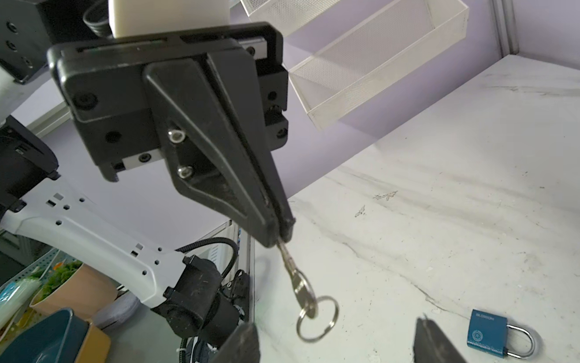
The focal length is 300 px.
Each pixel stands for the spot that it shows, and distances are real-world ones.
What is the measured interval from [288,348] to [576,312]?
35.2 cm

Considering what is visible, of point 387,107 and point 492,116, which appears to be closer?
point 492,116

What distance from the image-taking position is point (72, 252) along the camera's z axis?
15.99 inches

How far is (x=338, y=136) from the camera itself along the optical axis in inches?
27.67

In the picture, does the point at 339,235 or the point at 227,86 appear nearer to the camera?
the point at 227,86

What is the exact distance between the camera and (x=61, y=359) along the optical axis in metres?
0.614

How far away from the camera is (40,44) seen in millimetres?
201

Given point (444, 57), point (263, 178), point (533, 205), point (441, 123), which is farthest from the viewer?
point (444, 57)

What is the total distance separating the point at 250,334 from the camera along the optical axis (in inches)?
3.66

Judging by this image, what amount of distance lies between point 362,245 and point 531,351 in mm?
257

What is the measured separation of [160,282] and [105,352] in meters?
0.394

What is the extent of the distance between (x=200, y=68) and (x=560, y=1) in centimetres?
68.5

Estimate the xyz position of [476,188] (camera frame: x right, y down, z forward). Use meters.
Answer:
(0.293, 0.011, 0.429)

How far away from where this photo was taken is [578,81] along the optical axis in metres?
0.443

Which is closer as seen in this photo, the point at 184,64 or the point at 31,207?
the point at 184,64

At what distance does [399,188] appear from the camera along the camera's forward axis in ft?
1.737

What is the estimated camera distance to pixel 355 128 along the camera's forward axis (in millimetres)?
696

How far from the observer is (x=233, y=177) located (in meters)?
0.114

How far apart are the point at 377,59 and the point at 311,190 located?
1.006 feet

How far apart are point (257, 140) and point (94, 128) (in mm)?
71

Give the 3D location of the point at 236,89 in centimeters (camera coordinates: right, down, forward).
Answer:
(-2.1, -3.7, 12.9)

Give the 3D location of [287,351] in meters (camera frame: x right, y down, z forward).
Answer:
(0.000, 0.228, 0.443)

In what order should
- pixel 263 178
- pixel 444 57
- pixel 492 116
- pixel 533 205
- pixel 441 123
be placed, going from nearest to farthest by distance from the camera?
pixel 263 178 → pixel 533 205 → pixel 492 116 → pixel 441 123 → pixel 444 57
